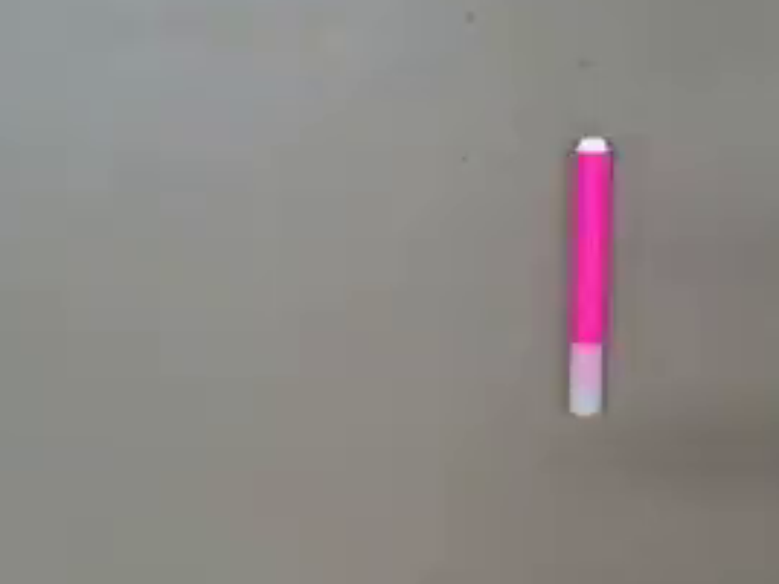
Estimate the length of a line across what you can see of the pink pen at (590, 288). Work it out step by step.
Actual size ≈ 13.3 cm
Endpoints: (587, 414), (595, 138)
Apparent size = sqrt((595 - 587)^2 + (414 - 138)^2) = 276 px
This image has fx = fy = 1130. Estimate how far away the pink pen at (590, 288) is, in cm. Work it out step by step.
Distance from the camera = focal length * actual size / apparent size = 1130 * 13.3 / 276 = 54.5 cm
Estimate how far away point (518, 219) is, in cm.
54.6
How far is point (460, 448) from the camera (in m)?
0.57
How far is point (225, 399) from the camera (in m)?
0.57
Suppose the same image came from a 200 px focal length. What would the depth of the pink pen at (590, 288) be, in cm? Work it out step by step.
Distance from the camera = focal length * actual size / apparent size = 200 * 13.3 / 276 = 9.6 cm
